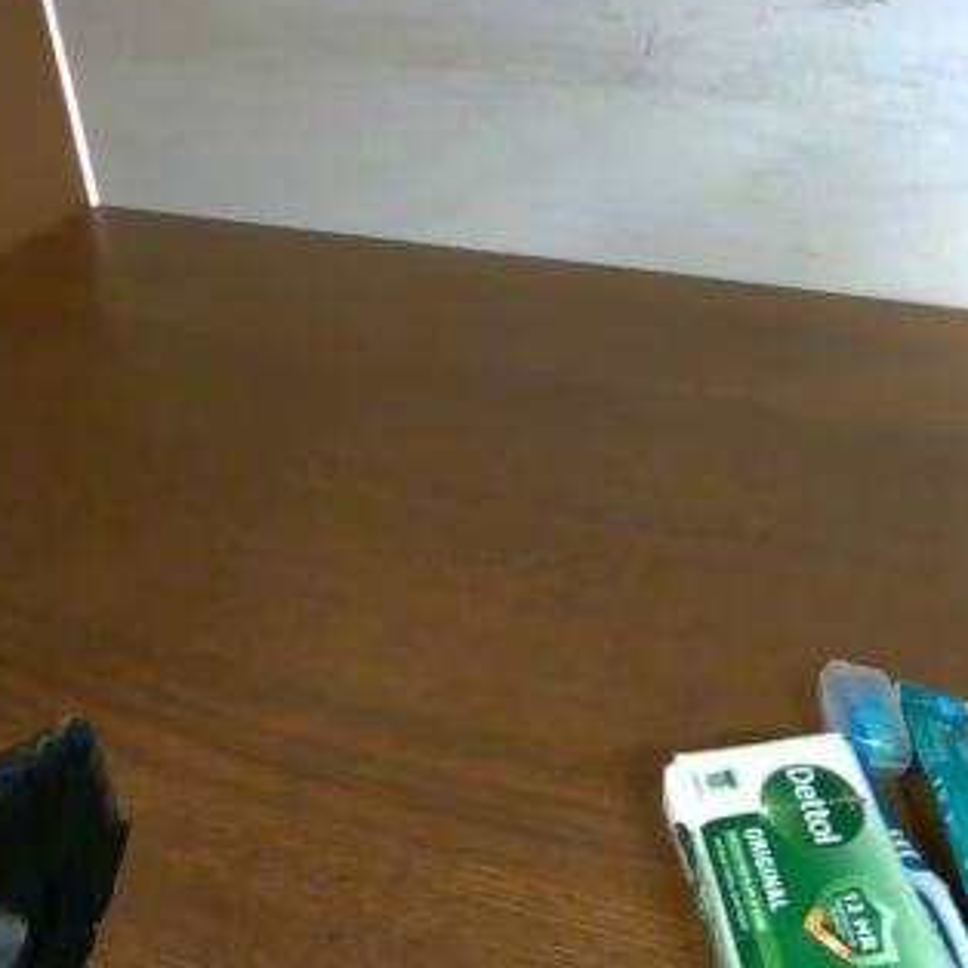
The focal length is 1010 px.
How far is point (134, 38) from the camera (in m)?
0.674
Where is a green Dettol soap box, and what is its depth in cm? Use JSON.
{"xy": [806, 901], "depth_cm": 24.0}
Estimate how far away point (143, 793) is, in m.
0.302
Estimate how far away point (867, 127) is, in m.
0.575
